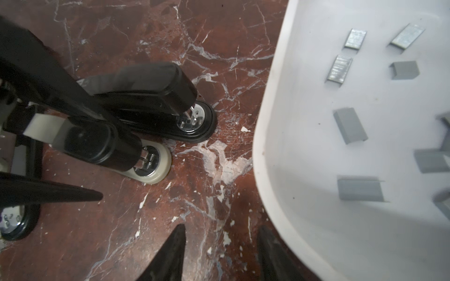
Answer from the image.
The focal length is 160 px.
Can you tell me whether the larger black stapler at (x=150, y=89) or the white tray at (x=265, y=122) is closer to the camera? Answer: white tray
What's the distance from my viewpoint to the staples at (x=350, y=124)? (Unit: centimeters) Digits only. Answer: 12.5
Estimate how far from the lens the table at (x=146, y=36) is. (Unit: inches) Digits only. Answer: 8.7
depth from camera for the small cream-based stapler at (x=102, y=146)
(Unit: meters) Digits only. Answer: 0.098
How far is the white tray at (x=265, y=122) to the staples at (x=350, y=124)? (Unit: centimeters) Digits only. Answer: 9.6
